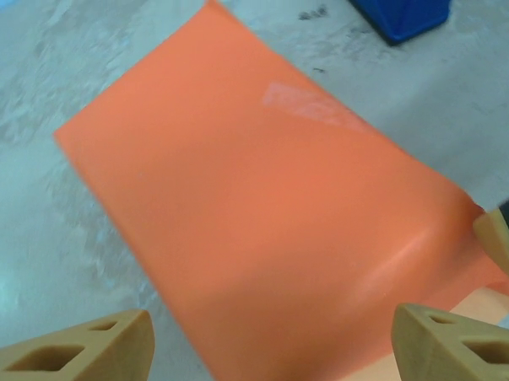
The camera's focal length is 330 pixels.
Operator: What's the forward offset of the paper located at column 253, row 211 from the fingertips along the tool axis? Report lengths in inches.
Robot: Approximately 3.3 in.
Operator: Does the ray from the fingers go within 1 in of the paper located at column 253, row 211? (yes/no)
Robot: Yes
